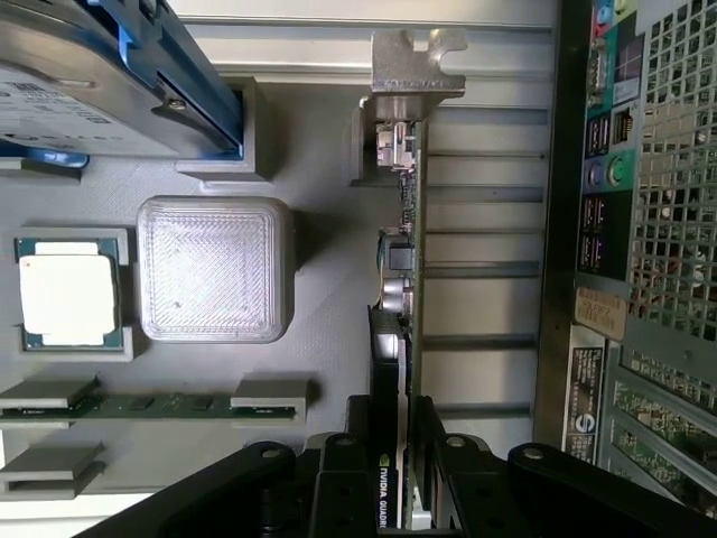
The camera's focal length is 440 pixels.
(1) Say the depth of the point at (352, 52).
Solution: 21.5 centimetres.
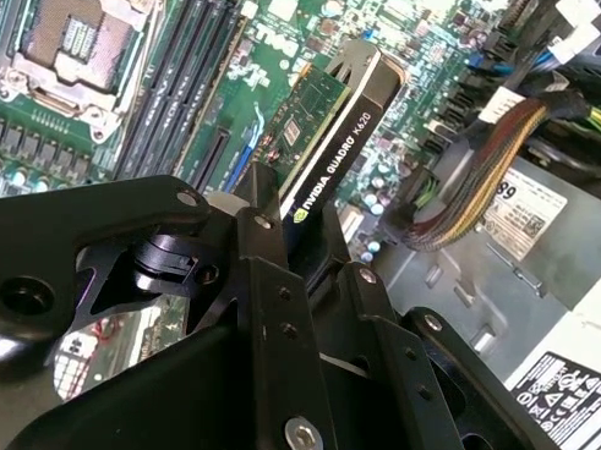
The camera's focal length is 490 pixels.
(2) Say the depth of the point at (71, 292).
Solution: 6.9 centimetres.
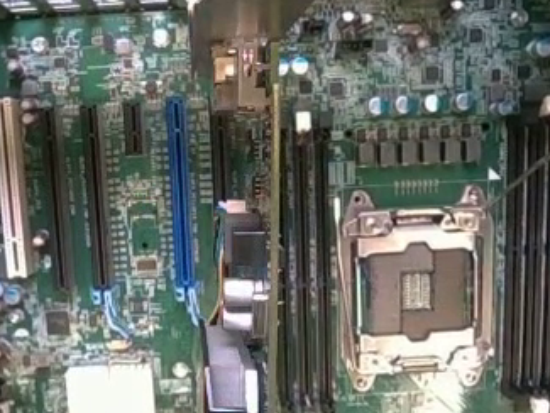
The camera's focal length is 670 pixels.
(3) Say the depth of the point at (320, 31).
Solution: 32.8 centimetres.
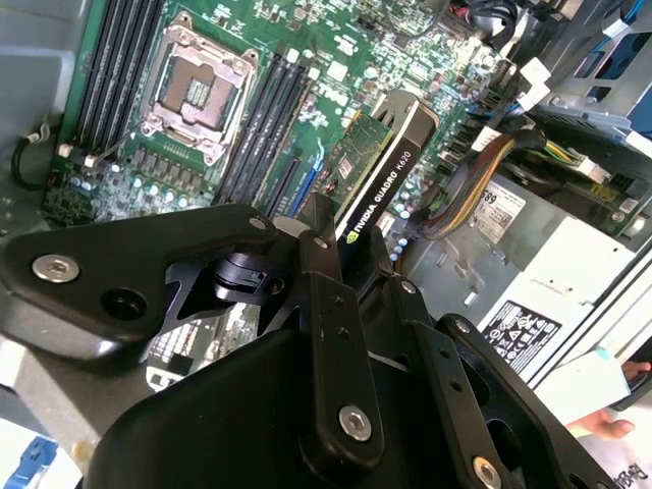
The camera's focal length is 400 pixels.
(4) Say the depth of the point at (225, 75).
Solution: 32.3 centimetres.
